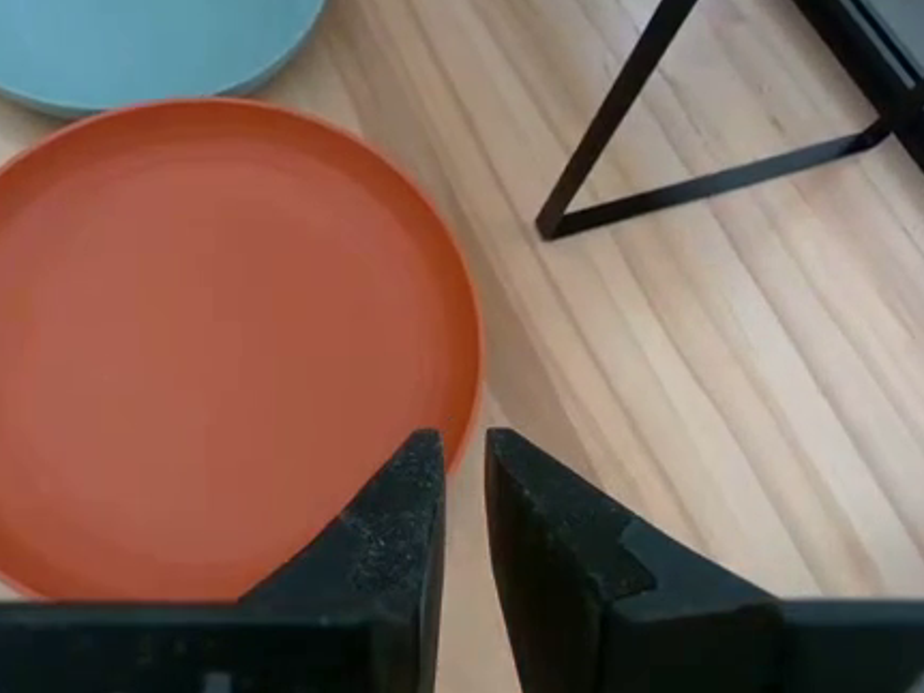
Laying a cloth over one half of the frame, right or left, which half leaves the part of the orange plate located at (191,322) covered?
left
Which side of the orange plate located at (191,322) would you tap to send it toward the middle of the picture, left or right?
left
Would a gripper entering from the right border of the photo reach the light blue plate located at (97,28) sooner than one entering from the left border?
no
